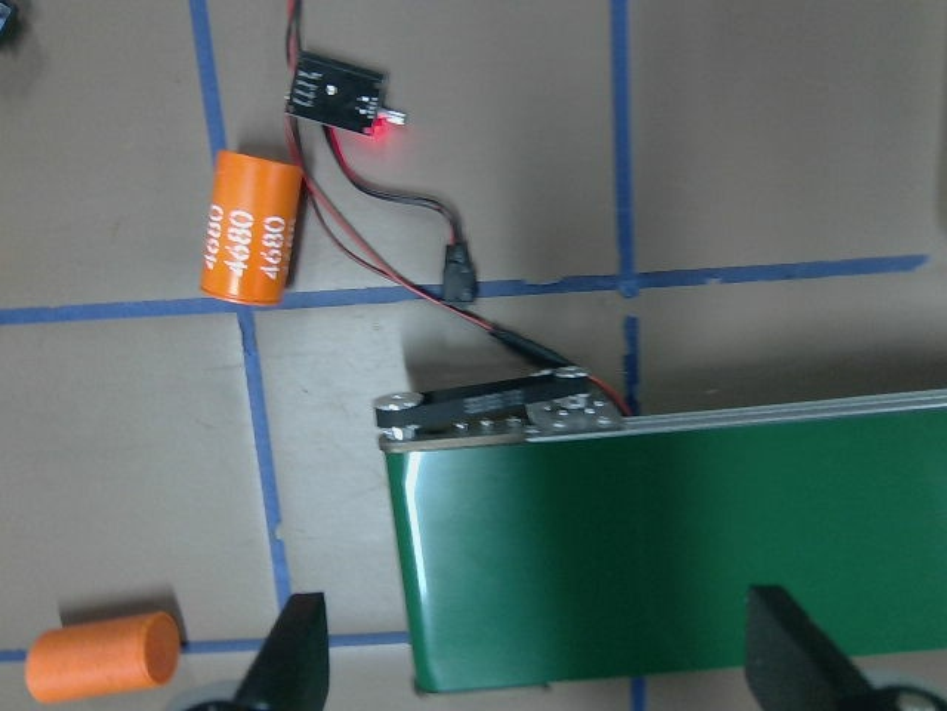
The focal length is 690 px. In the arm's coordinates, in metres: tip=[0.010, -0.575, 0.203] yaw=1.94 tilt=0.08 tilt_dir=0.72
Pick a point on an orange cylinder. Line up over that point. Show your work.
Orange cylinder: at (255, 200)
Going straight down, the gripper lands at: (489, 378)
Error right in the image ~ -0.122 m
Error up in the image ~ 0.104 m
Image right, in the arm's axes = (cos(yaw), sin(yaw)) = (cos(1.94), sin(1.94)) = (-0.361, 0.933)
Image up, in the arm's axes = (-sin(yaw), cos(yaw)) = (-0.933, -0.361)
Move = error right * image right + error up * image up = -0.122 * (-0.361, 0.933) + 0.104 * (-0.933, -0.361) = (-0.053, -0.151) m
Target = tip + move = (0.010, -0.575) + (-0.053, -0.151) = (-0.043, -0.726) m
Distance to move = sqrt((-0.053)**2 + (-0.151)**2) = 0.160 m
Lined up before the move (within 0.02 m)? 0.160 >= 0.02, so no
